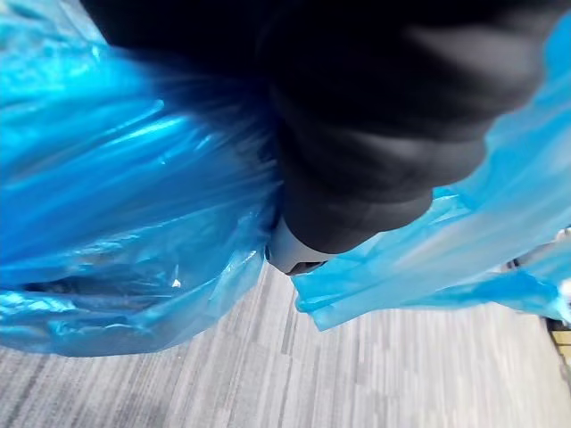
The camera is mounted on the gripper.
Relative to the camera, the spot at pixel (12, 397) sits at a depth of forty-two centimetres.
Looking through the camera, the spot at pixel (176, 92) is about seven centimetres away.
The camera sees the spot at pixel (364, 409) at a depth of one hundred one centimetres.
The spot at pixel (12, 397) and the spot at pixel (293, 262) are sixty-one centimetres apart.
The direct distance between the spot at pixel (236, 374) and the spot at pixel (176, 92) works out to seventy-six centimetres.
Relative to the camera, the spot at pixel (236, 374) sits at a depth of seventy centimetres.
The spot at pixel (136, 36) lies at roughly seven centimetres from the camera.
